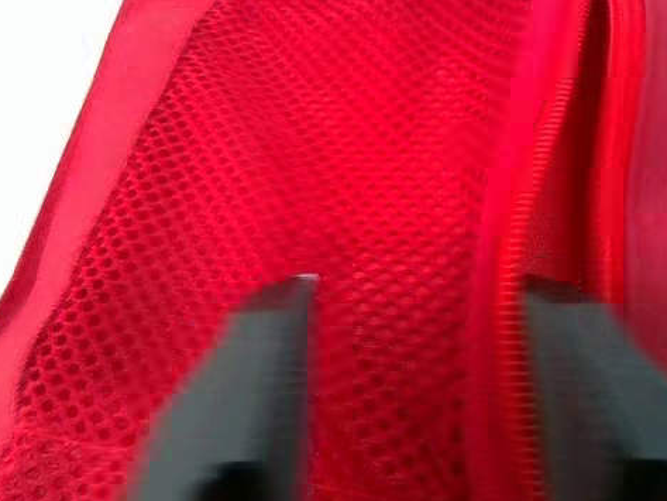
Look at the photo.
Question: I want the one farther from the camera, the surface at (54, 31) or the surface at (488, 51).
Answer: The surface at (54, 31)

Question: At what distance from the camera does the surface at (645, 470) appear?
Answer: Approx. 5.8 cm

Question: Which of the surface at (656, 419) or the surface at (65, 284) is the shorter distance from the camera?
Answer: The surface at (656, 419)

